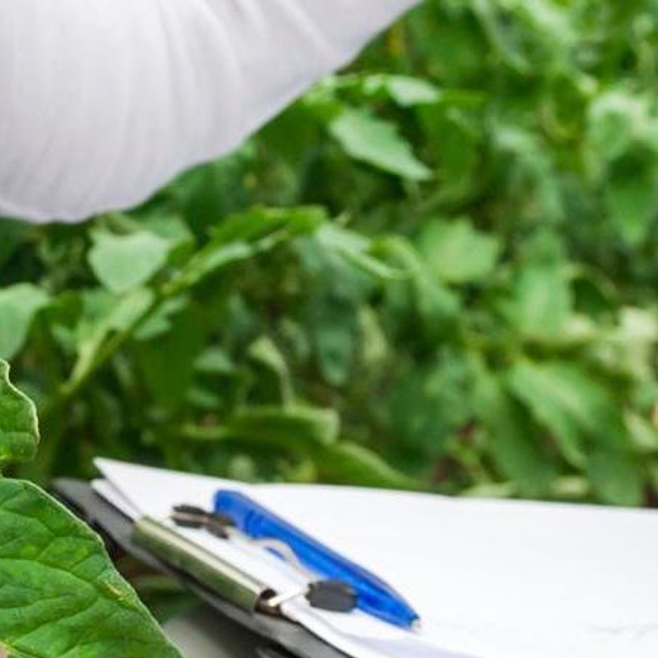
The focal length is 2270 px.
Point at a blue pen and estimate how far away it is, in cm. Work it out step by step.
Location: (317, 558)
Endpoints: (216, 493), (416, 622)
Size in the image = √((416 - 216)² + (622 - 493)²) = 238 px
Actual size ≈ 11.5 cm
Depth = focal length · actual size / size in the image = 2270 · 11.5 / 238 = 109.7 cm
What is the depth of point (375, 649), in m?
0.999
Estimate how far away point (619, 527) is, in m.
1.287
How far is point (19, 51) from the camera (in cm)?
122.9
